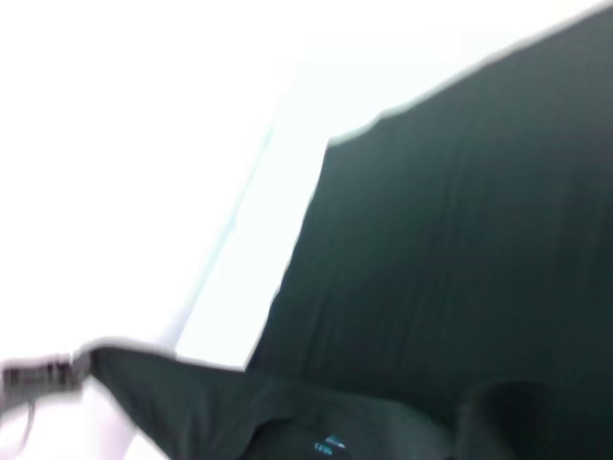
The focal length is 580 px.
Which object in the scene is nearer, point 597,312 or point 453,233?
point 597,312

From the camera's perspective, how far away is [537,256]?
0.415m

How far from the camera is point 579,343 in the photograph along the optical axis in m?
0.359

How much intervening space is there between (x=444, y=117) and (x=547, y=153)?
150 mm

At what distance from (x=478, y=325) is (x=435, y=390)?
5.7 centimetres

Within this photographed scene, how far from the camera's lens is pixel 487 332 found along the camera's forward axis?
1.366 feet

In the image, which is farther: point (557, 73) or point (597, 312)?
point (557, 73)

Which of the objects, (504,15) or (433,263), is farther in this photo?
(504,15)

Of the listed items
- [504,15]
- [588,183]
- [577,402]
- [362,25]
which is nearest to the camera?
[577,402]

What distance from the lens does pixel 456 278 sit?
46.4 centimetres

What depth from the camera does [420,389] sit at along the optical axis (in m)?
0.437

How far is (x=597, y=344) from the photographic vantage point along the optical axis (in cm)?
35.1

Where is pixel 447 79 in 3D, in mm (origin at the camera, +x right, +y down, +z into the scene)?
(144, -162, 618)

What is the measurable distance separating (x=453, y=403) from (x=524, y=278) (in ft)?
0.333

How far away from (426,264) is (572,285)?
0.137 meters

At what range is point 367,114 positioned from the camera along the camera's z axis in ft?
2.377

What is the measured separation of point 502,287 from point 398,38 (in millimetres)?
441

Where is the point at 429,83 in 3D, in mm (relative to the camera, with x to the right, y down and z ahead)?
(130, -164, 644)

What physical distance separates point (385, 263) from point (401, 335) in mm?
86

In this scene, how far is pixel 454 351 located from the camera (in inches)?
16.93

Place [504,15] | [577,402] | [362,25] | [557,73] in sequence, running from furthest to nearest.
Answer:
[362,25]
[504,15]
[557,73]
[577,402]

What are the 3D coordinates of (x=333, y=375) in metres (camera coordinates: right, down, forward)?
(0.020, 0.129, 0.522)

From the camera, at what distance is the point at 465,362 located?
0.418 metres
